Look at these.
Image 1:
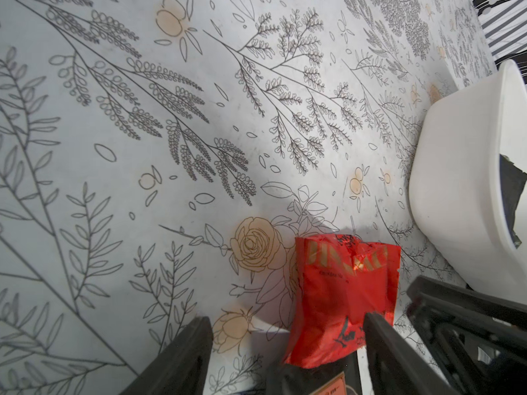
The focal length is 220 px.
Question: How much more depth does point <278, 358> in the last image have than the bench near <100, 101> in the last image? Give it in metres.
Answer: Roughly 0.027 m

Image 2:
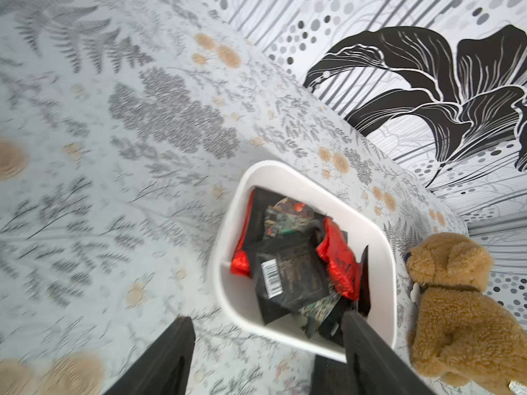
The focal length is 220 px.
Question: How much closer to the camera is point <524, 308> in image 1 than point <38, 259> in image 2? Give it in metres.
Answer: 0.070 m

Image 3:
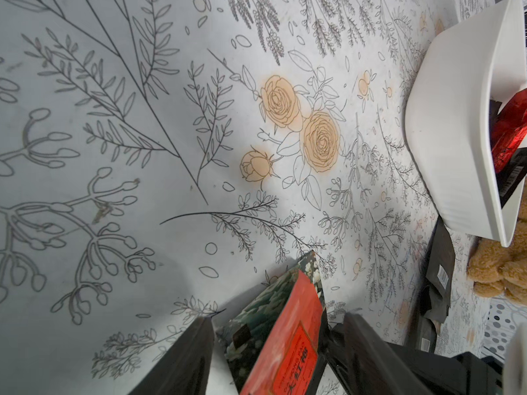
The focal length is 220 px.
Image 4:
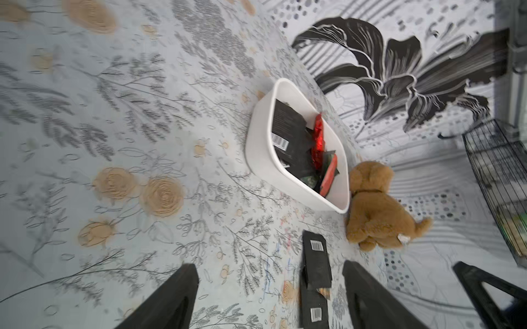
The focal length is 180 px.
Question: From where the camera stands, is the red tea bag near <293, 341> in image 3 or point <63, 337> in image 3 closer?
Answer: Point <63, 337> in image 3

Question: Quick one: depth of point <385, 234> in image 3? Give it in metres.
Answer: Roughly 0.212 m

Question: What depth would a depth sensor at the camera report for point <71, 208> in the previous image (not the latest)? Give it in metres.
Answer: Roughly 0.084 m

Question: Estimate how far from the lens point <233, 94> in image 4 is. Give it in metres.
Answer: Roughly 0.298 m

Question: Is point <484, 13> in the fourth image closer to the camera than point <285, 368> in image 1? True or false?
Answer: False

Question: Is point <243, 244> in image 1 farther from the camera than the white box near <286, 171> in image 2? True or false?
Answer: False

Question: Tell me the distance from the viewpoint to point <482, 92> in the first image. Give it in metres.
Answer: Roughly 0.165 m

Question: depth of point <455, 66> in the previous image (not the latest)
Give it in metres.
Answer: Roughly 0.180 m

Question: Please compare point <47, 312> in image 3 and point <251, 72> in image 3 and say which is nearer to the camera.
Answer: Point <47, 312> in image 3

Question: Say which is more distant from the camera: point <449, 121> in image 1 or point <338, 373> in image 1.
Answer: Point <449, 121> in image 1

